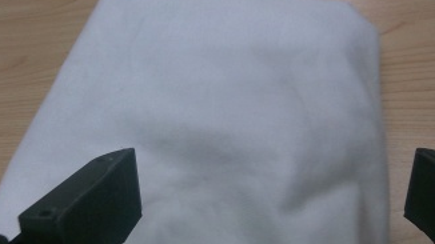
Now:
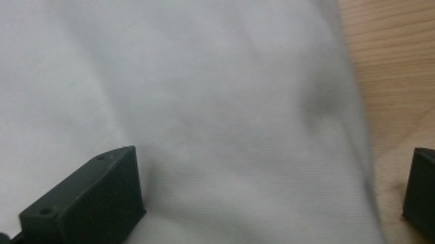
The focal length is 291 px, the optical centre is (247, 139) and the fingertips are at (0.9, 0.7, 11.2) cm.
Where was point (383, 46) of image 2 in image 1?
[417, 107]
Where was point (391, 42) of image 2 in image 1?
[425, 104]
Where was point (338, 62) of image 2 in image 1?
[369, 125]
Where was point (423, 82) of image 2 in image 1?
out of view
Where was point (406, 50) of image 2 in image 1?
out of view
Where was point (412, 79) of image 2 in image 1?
out of view
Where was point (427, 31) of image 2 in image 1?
out of view
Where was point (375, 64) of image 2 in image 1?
[409, 123]
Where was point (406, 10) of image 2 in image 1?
out of view
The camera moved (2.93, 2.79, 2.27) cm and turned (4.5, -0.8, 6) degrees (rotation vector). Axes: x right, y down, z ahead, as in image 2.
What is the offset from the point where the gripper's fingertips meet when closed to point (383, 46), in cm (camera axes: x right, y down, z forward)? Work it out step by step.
Match in image 1: (417, 107)
Lens distortion: small
With the camera's turn undone = (417, 107) rotated by (-4.5, 0.8, -6) degrees = (418, 112)
Disparity in y = 112 − 46 = 66 px
Pixels from centre = 112 − 139 = -27 px
Depth = (focal length × move down − pixels from centre × move ahead) ÷ disparity = (291 × 2.79 − (-27) × 2.27) ÷ 66 = (811.89 − (-61.29)) ÷ 66 = 873.18 ÷ 66 = 13.2 cm
Right of the camera = (x − centre x) × depth ÷ focal length = (383 − 247) × 13.2 ÷ 291 = 6.2 cm
Down from the camera = (y − centre y) × depth ÷ focal length = (46 − 139) × 13.2 ÷ 291 = -4.2 cm
Offset = (right, down, depth) − fingertips = (6.2, -4.2, 13.2) − (0.9, 0.7, 11.2) = (5.3, -4.9, 2.0) cm
Is that point where the fingertips would close? no
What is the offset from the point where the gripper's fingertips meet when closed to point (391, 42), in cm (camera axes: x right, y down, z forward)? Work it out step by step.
Match in image 1: (425, 104)
Lens distortion: small
With the camera's turn undone = (425, 104) rotated by (-4.5, 0.8, -6) degrees = (426, 108)
Disparity in y = 108 − 42 = 66 px
Pixels from centre = 108 − 139 = -31 px
Depth = (focal length × move down − pixels from centre × move ahead) ÷ disparity = (291 × 2.79 − (-31) × 2.27) ÷ 66 = (811.89 − (-70.37)) ÷ 66 = 882.26 ÷ 66 = 13.4 cm
Right of the camera = (x − centre x) × depth ÷ focal length = (391 − 247) × 13.4 ÷ 291 = 6.6 cm
Down from the camera = (y − centre y) × depth ÷ focal length = (42 − 139) × 13.4 ÷ 291 = -4.5 cm
Offset = (right, down, depth) − fingertips = (6.6, -4.5, 13.4) − (0.9, 0.7, 11.2) = (5.7, -5.2, 2.2) cm
Is that point where the fingertips would close? no
